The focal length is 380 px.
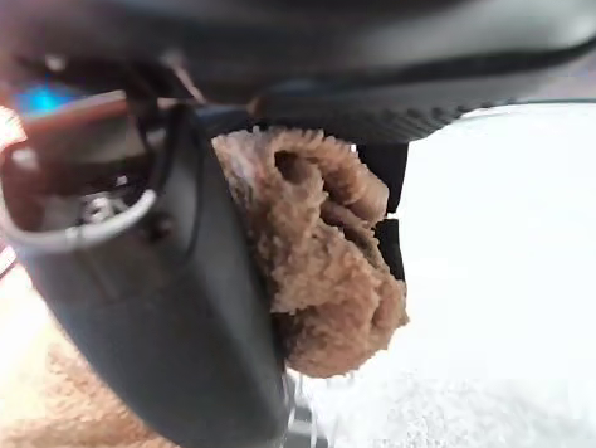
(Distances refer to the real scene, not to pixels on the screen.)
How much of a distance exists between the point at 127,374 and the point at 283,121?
0.06 m

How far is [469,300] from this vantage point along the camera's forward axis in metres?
0.57

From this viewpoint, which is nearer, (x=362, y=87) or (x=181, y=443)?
(x=362, y=87)

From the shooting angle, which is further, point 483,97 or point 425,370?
point 425,370

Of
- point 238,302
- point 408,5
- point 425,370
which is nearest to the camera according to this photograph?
point 408,5

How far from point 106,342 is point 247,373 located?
0.096ft

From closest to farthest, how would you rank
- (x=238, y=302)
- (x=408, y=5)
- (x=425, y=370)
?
(x=408, y=5)
(x=238, y=302)
(x=425, y=370)

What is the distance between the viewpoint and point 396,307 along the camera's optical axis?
0.10 metres

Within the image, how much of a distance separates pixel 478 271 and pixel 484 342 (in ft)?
0.44

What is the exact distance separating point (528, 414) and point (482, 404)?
0.05 meters

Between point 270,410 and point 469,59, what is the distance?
3.19 inches

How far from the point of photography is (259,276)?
85 millimetres

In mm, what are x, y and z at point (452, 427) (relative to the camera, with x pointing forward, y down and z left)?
(444, 244, -185)

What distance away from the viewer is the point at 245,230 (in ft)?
0.27

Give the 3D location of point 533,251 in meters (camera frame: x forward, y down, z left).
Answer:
(0.571, 0.041, -0.350)

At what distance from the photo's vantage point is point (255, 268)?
0.08m

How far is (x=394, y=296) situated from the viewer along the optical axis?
95mm

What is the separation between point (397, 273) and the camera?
11.2 cm

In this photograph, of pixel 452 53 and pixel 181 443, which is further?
pixel 181 443

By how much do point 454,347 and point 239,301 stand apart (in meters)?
0.52

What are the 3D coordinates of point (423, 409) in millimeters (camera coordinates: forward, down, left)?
(478, 240, -162)

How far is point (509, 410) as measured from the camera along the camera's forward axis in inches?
16.70

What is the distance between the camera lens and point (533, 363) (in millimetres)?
453
